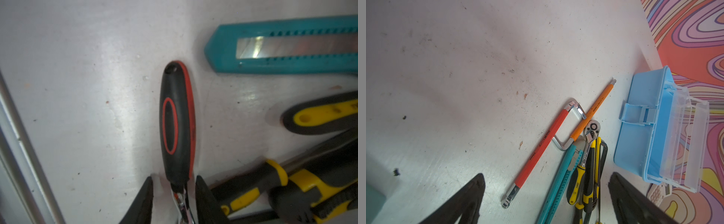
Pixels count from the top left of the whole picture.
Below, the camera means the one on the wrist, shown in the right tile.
The forward offset of the orange hex key located at x=592, y=112 from the gripper's fingertips along the tool axis is 0.159 m.
The red hex key located at x=540, y=149 lies ahead of the gripper tips, along the gripper axis, by 0.079 m.
Seen from the wrist camera, the red hex key located at x=540, y=149 is offset from the fingertips by 0.006 m to the left.
To be in line with the orange hex key located at x=592, y=112, the fingertips should slide 0.096 m to the right.
